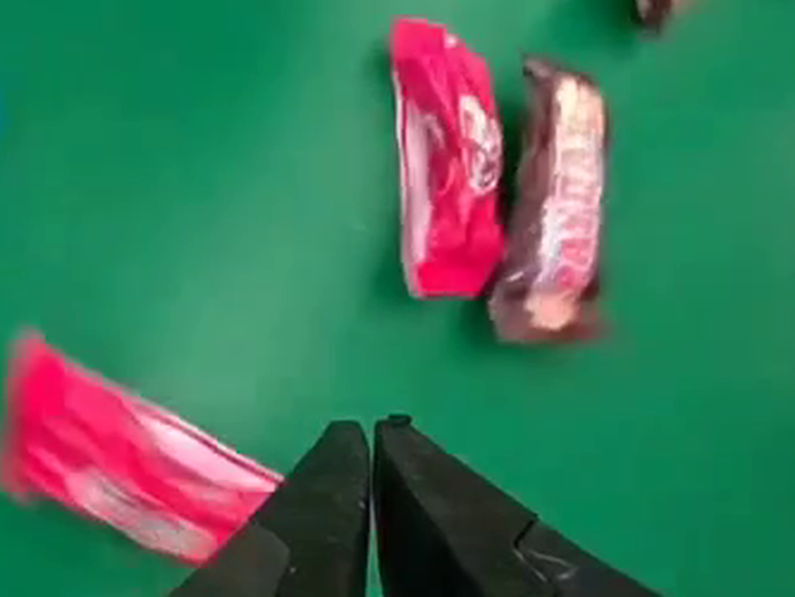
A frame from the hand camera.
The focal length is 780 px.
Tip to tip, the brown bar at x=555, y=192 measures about 87 mm.
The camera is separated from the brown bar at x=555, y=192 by 235 mm.
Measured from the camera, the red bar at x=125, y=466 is 185 mm away.
